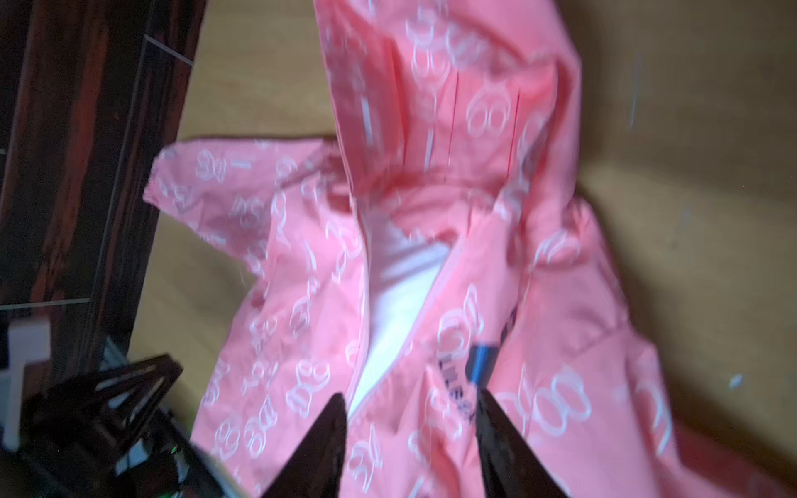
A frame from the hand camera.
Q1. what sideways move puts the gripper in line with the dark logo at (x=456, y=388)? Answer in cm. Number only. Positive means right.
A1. +4.7

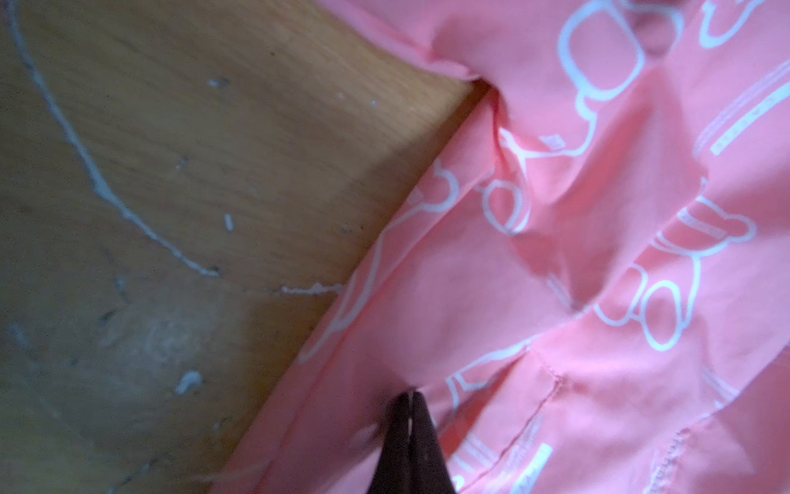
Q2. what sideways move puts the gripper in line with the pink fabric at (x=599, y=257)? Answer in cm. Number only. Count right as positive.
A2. +7.1

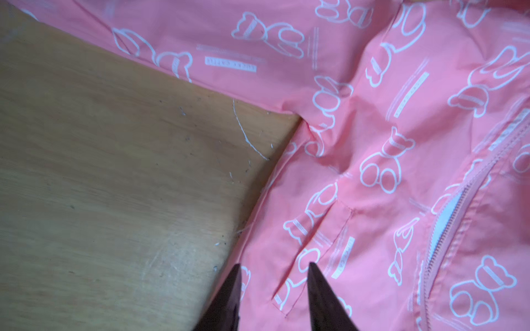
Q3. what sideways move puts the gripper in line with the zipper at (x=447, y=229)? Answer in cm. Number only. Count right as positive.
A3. +20.1

